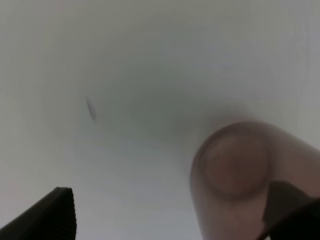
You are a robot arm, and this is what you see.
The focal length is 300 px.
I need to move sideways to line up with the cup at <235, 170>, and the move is 3.8 cm right.
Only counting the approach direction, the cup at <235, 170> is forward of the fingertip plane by 4.7 cm.
